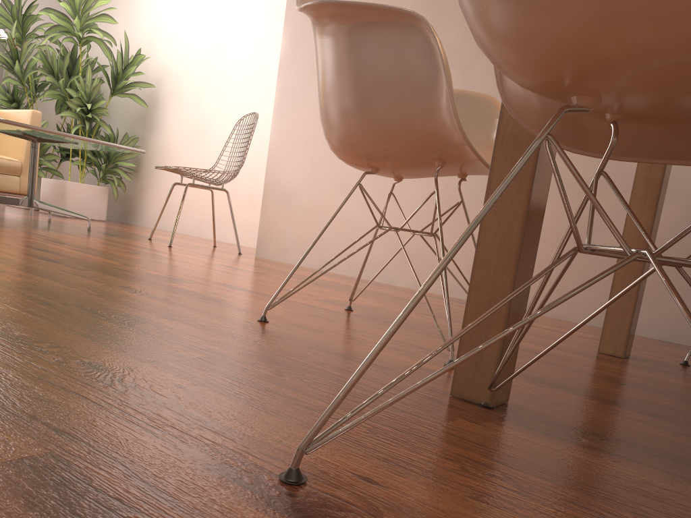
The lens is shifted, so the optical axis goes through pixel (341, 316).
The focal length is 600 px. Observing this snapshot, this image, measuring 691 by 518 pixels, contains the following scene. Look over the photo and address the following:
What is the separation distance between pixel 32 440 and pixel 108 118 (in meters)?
6.03

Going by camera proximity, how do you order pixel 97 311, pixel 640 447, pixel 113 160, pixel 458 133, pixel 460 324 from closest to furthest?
pixel 640 447, pixel 458 133, pixel 97 311, pixel 460 324, pixel 113 160

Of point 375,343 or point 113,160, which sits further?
point 113,160

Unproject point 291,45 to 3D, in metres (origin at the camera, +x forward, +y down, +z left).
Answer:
(3.48, -1.58, 0.29)

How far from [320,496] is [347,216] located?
2.80m

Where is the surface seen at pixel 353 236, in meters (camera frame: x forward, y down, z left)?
(3.25, -0.44, -0.07)

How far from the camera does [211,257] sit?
3183mm

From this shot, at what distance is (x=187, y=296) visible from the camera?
66.7 inches

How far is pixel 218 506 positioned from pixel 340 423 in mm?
146

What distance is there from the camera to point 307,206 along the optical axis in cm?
344

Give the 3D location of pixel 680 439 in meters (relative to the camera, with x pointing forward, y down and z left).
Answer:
(0.95, 0.20, -0.54)

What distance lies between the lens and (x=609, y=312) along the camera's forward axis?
1.74m

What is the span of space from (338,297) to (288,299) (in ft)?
1.06

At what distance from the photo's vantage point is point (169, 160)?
5.33m

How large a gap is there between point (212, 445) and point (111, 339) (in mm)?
498

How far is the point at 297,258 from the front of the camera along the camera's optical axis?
11.5ft

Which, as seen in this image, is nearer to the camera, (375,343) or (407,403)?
(407,403)

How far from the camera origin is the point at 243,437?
689mm

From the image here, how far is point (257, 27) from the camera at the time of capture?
4627 millimetres

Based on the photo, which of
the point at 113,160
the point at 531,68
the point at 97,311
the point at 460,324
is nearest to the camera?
the point at 531,68

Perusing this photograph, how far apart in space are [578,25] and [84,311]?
1115 mm

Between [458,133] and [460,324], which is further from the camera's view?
[460,324]

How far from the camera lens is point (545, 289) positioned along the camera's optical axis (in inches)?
103
